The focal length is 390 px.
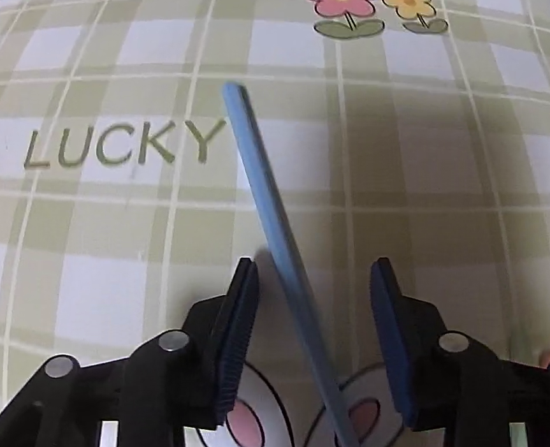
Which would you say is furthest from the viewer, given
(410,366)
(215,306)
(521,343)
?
(521,343)

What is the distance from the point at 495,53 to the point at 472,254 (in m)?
0.121

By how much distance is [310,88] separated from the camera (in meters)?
0.164

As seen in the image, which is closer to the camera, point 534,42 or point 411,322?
point 411,322

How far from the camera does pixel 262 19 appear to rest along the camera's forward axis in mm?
179

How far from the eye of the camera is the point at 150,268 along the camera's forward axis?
0.137 m

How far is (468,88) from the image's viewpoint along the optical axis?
0.167 m

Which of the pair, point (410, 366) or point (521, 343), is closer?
point (410, 366)

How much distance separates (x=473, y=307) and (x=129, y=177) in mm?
142

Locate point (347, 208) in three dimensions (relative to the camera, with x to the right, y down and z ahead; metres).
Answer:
(0.027, -0.006, 0.146)

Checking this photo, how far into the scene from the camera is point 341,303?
0.438 ft

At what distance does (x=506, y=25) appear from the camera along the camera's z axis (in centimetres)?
18.4

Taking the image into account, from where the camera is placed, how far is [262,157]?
0.152 m

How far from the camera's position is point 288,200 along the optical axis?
0.480ft

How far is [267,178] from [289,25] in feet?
0.282

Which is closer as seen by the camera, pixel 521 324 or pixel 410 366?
pixel 410 366

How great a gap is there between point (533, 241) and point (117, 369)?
0.519ft

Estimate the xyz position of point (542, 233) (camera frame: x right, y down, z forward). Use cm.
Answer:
(11.5, 0.8, 14.2)

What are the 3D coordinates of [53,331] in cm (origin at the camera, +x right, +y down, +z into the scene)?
(-8.3, 4.3, 12.7)

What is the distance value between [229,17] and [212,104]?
5.6 centimetres

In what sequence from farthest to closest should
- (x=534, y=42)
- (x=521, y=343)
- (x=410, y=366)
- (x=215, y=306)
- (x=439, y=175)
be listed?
(x=534, y=42), (x=439, y=175), (x=521, y=343), (x=215, y=306), (x=410, y=366)

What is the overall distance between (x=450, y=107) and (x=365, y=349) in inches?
4.50

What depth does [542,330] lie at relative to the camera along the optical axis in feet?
0.420
